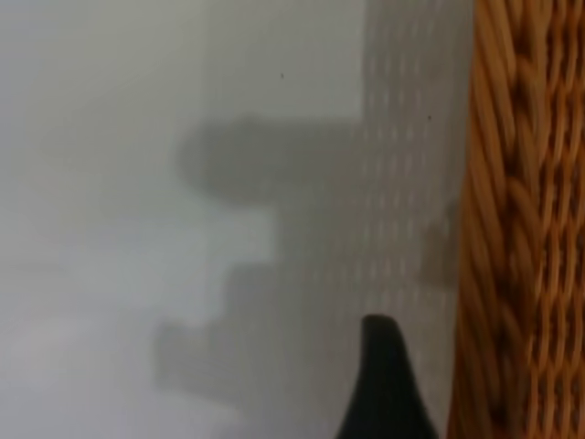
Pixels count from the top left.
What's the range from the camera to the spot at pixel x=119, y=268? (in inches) 9.0 in.
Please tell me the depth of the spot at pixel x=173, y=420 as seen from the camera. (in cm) 22.8 cm.
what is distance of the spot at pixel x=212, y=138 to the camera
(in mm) 228 mm.
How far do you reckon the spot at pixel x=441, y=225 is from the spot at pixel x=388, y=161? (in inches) 1.3 in.
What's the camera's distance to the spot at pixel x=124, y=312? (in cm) 22.8 cm.
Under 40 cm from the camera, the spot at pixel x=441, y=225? Yep.
